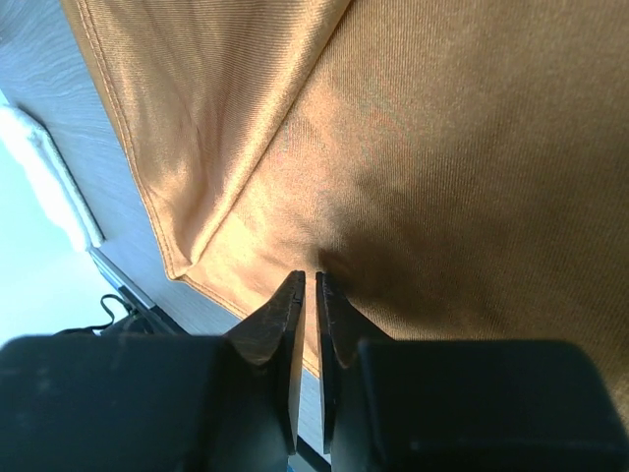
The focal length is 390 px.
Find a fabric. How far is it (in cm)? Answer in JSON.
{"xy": [427, 151], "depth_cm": 9.2}
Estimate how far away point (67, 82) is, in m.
0.289
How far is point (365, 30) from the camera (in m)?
0.088
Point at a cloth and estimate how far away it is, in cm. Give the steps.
Pixel: (27, 142)
Edge pixels: (4, 105), (92, 246)
Apparent size = √((92 − 4)² + (246 − 105)²) = 166 px
Actual size ≈ 21.4 cm
Distance from the camera = focal length × actual size / apparent size = 390 × 21.4 / 166 = 50.3 cm
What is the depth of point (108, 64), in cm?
17.9
